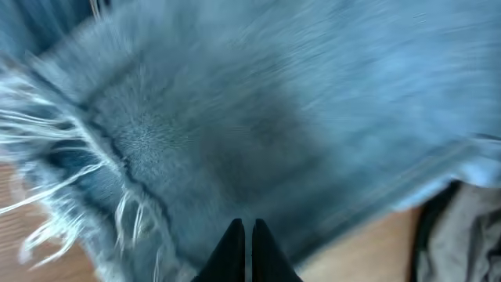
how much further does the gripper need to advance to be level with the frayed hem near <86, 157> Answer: around 28 mm
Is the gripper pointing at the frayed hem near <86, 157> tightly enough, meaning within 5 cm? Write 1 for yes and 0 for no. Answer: 0
